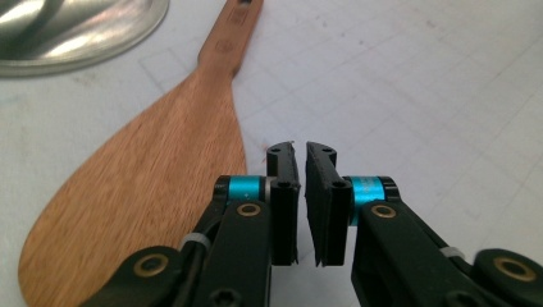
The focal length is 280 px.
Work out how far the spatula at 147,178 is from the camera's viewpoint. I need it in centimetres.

The spatula at 147,178 sits about 12 centimetres away.

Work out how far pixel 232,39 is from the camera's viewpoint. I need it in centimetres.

Pixel 232,39 sits about 17 centimetres away.

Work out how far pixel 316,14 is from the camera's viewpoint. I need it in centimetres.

Pixel 316,14 sits about 21 centimetres away.

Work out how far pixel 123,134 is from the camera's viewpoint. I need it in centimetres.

Pixel 123,134 sits about 13 centimetres away.

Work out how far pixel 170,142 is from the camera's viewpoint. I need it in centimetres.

Pixel 170,142 sits about 13 centimetres away.

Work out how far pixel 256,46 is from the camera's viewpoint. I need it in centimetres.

Pixel 256,46 sits about 18 centimetres away.

